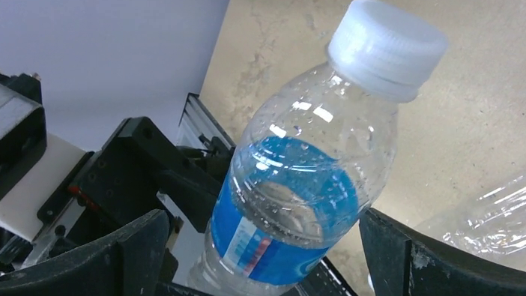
On which side should I place a label so it stays clear of the white cap at (387, 46), right or left? Format: JSON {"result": "left"}
For the white cap at (387, 46) to be deleted by the crop, which half of the frame should be trimmed off, right or left? Format: JSON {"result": "right"}
